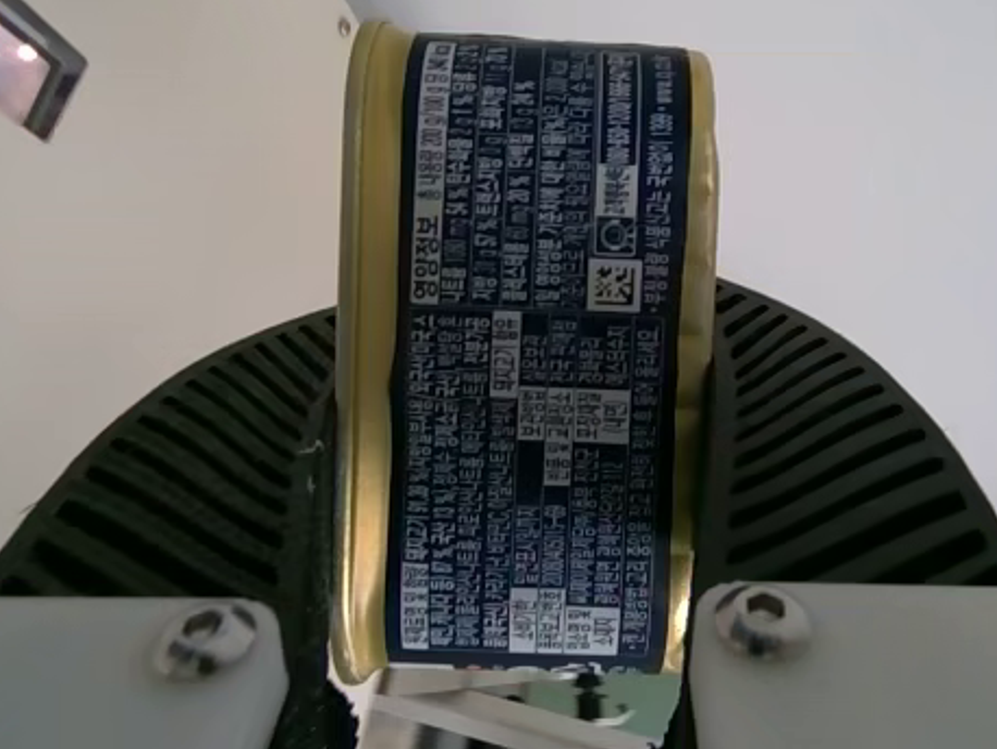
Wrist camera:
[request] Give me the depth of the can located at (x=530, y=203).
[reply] 10.4 cm.
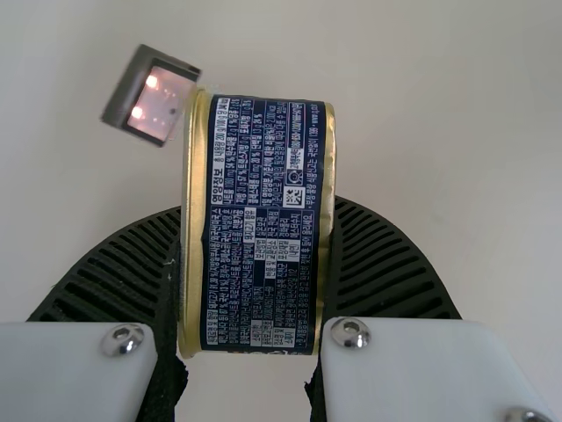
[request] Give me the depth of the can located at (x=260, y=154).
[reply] 10.5 cm.
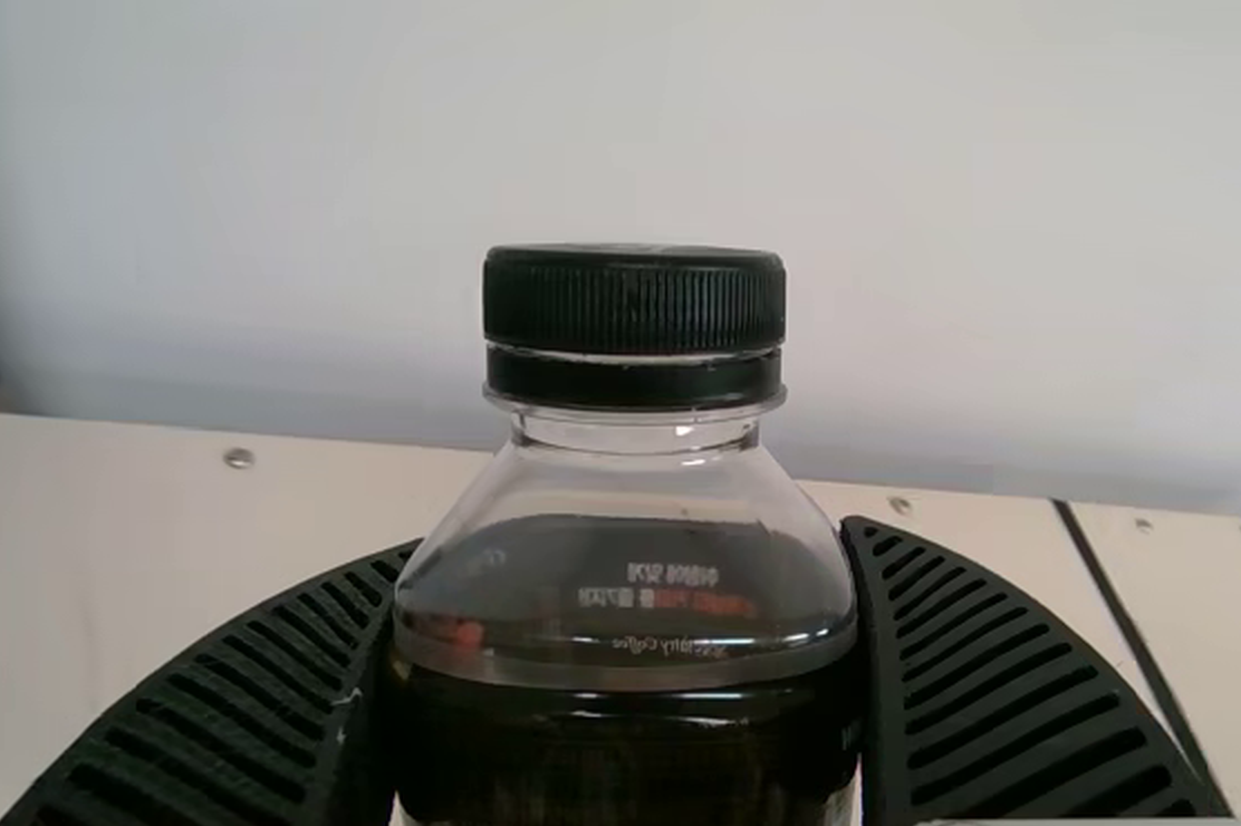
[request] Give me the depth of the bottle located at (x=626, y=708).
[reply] 8.7 cm.
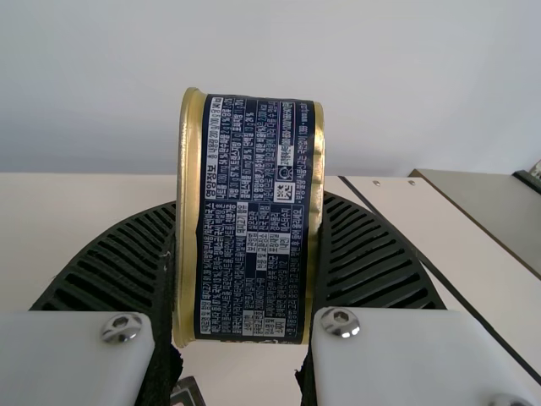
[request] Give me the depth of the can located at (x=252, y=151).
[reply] 10.4 cm.
